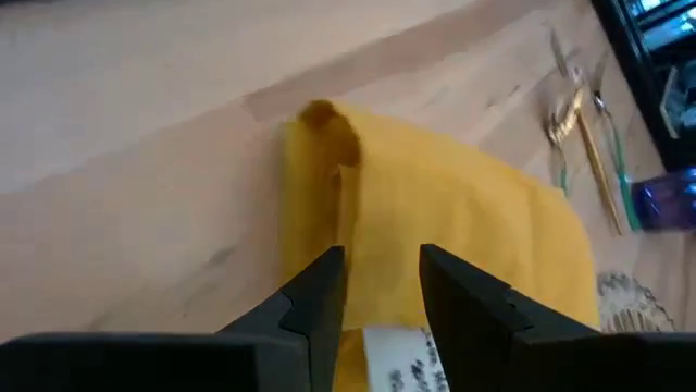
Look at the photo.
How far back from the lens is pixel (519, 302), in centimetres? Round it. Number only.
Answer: 7
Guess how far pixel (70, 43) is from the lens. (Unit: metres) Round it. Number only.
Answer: 0.11
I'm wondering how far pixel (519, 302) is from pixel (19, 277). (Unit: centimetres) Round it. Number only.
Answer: 13
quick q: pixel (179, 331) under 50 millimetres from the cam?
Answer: No.
